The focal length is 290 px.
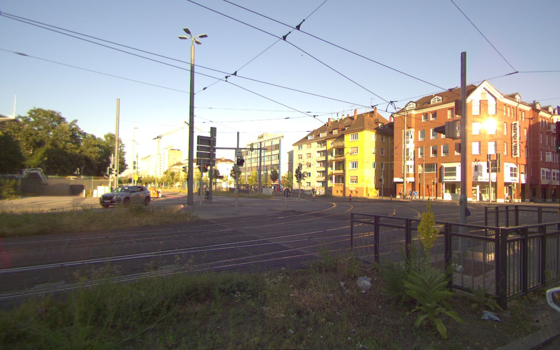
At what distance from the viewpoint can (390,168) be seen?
233 feet

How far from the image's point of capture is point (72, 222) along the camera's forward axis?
980 cm

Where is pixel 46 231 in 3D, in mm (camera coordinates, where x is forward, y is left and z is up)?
(8448, 6930, -1542)

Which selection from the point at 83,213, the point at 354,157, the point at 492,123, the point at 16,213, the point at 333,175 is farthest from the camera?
the point at 333,175

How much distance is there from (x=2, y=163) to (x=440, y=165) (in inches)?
3469

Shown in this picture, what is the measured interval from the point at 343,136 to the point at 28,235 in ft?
222

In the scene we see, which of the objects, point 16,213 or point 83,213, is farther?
point 83,213

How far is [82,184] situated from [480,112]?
62887 mm

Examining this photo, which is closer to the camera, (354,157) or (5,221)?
(5,221)

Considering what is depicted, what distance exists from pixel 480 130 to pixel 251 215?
50725mm

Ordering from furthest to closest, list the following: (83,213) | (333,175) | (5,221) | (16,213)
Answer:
(333,175) > (83,213) > (16,213) > (5,221)

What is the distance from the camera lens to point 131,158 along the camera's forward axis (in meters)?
43.3

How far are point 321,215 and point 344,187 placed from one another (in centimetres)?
5691

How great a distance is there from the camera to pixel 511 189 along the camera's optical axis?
50659 mm

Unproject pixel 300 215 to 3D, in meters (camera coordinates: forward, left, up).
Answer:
(14.02, -0.88, -1.81)

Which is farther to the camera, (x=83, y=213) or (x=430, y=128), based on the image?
(x=430, y=128)

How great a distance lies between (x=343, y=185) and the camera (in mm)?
69920

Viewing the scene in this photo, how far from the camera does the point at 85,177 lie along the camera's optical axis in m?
39.2

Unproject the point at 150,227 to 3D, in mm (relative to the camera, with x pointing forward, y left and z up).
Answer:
(9365, 4294, -1578)

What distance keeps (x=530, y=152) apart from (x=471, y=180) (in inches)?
639

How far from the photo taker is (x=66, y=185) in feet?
119

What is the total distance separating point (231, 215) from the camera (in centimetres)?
1322

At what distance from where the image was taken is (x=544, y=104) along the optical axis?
61.1 m
